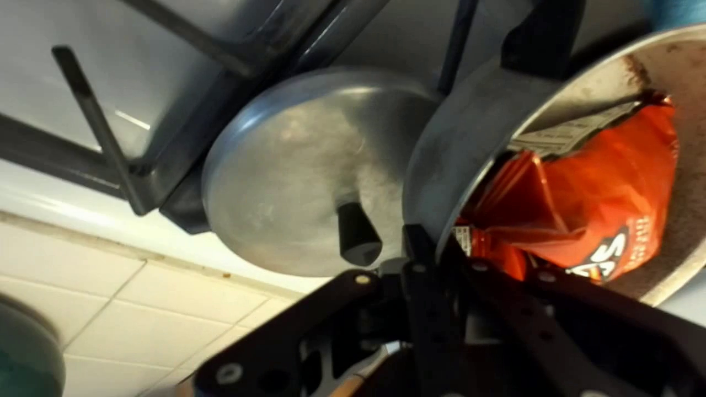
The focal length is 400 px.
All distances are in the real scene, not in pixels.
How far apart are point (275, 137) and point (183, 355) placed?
32.8 centimetres

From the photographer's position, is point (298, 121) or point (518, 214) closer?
point (518, 214)

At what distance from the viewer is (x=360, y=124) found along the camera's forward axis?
18.9 centimetres

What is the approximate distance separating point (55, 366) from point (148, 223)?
0.471 feet

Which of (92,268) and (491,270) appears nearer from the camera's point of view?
(491,270)

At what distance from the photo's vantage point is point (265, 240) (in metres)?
0.236

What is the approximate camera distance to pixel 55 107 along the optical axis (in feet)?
0.713

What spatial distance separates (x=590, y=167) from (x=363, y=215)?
107 millimetres

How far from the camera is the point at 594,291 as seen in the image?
0.369 feet

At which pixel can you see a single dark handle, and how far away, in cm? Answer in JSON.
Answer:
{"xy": [543, 46], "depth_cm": 12.6}

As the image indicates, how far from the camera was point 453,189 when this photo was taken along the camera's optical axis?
13.8 centimetres

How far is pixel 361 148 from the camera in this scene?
19.9 centimetres

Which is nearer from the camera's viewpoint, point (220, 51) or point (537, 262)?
point (537, 262)

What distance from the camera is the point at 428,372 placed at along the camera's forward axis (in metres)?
0.076

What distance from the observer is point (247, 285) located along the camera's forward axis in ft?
1.131

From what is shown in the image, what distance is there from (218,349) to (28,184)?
25.1cm

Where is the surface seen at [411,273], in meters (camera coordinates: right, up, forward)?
(0.017, -0.022, 0.122)

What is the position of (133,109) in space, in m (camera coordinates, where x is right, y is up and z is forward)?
(-0.128, 0.053, 0.232)
